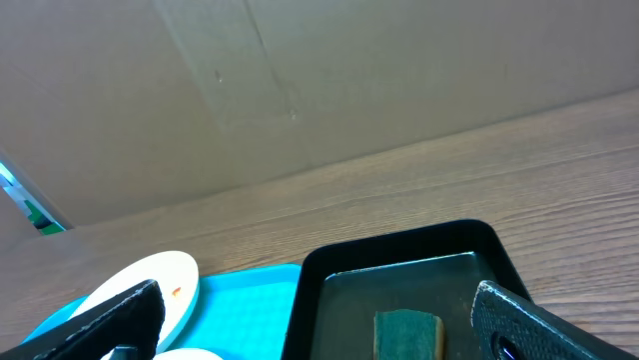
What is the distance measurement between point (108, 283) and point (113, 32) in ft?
1.418

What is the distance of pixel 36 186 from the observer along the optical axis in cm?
80.5

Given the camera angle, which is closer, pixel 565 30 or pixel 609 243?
pixel 609 243

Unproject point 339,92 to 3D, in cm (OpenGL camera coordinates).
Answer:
(4.1, 15.1, -56.9)

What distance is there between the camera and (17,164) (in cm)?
77.5

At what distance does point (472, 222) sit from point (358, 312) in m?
0.137

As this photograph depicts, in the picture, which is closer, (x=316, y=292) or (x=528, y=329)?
(x=528, y=329)

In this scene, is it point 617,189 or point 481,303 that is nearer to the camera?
point 481,303

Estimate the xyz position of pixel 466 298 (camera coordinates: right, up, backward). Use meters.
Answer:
(0.130, -0.103, -0.278)

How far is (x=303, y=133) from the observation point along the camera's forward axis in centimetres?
62.1

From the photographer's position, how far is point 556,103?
0.528 metres

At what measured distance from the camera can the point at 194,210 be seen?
2.223 ft

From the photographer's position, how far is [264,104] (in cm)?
60.1

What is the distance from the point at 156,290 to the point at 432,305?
25.5 centimetres

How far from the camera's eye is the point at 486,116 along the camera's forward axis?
554 mm

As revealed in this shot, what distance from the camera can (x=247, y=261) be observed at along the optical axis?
1.478 ft

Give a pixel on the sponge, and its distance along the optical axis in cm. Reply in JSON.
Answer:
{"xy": [408, 333], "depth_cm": 24.0}

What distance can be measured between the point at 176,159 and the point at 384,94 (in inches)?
17.88
